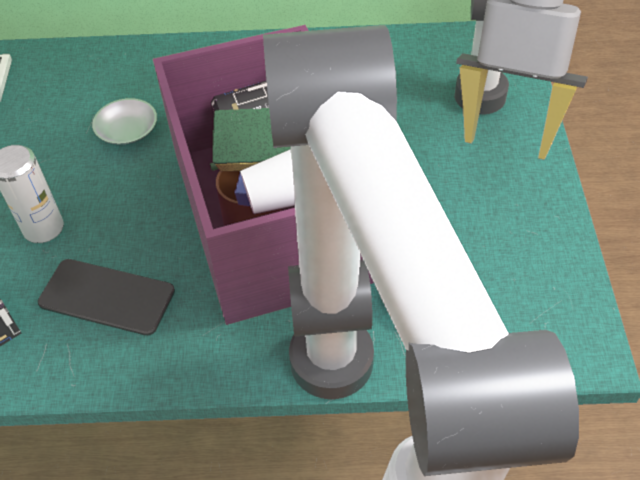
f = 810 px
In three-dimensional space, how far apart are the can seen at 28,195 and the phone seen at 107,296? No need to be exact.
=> approx. 154 mm
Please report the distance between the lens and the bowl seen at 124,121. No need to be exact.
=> approx. 1188 mm
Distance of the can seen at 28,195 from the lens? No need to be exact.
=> approx. 985 mm
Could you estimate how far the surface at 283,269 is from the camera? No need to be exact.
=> approx. 925 mm
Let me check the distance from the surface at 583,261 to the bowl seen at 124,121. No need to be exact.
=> approx. 668 mm
